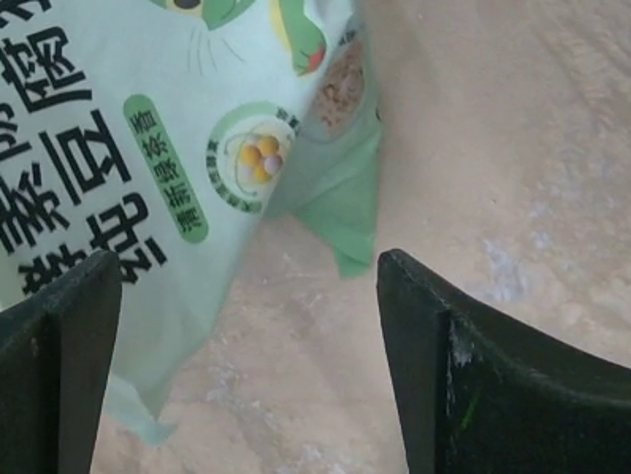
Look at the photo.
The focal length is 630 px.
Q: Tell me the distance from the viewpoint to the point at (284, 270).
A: 33.8 centimeters
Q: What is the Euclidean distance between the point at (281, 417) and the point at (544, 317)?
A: 14.7 centimeters
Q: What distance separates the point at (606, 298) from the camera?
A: 29.9 centimeters
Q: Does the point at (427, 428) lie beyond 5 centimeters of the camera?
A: yes
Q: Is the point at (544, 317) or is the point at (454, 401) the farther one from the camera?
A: the point at (544, 317)
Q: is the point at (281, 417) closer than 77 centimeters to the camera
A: yes
